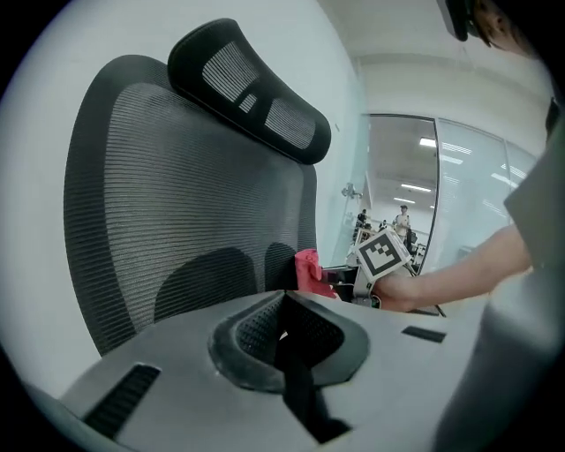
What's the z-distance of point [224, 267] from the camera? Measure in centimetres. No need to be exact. 17 centimetres
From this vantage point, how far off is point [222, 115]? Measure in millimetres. 161 millimetres
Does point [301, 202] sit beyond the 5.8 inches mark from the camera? yes
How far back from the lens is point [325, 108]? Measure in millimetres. 582 millimetres
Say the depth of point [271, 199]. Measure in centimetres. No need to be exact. 26 centimetres
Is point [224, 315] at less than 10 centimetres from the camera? yes
